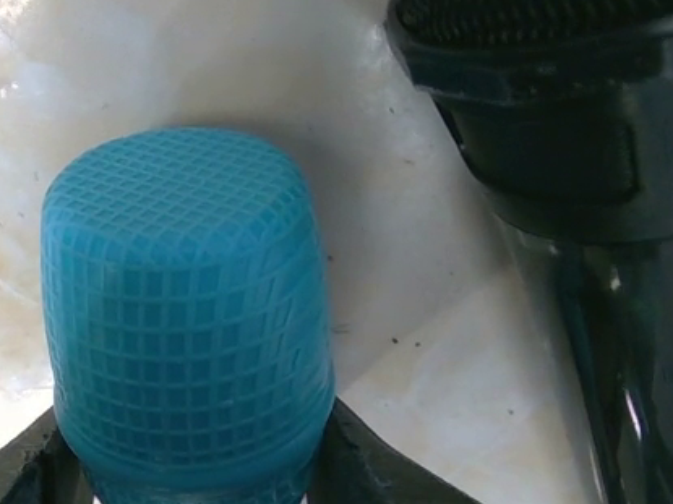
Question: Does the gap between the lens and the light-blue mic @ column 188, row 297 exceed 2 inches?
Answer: yes

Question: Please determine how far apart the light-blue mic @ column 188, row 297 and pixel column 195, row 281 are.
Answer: The distance from the light-blue mic @ column 188, row 297 to pixel column 195, row 281 is 0.1 inches.

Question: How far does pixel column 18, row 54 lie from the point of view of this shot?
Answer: From the viewpoint of this photo, pixel column 18, row 54 is 4.1 inches away.

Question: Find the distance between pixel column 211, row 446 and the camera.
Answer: Seen from the camera, pixel column 211, row 446 lies at a depth of 3.8 inches.

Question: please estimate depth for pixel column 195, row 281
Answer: The depth of pixel column 195, row 281 is 3.4 inches.

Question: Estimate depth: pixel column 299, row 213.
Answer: From the viewpoint of this photo, pixel column 299, row 213 is 3.8 inches away.

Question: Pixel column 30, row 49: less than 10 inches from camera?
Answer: yes

